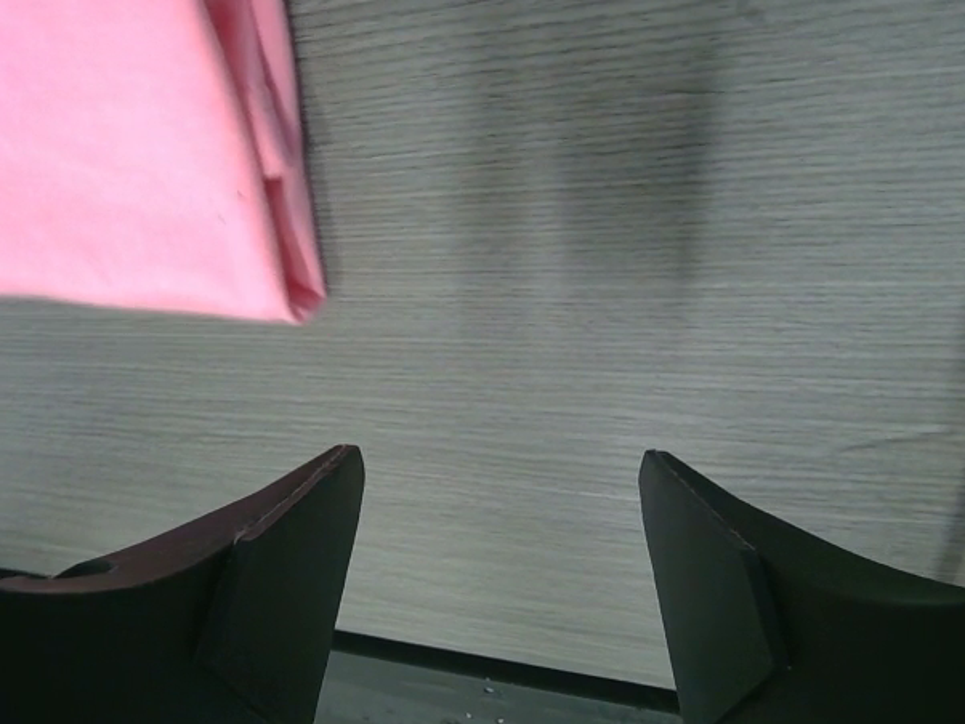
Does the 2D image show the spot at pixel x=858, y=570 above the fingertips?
no
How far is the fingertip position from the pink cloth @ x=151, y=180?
approximately 15 cm
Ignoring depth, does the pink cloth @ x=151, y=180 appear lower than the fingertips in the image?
no
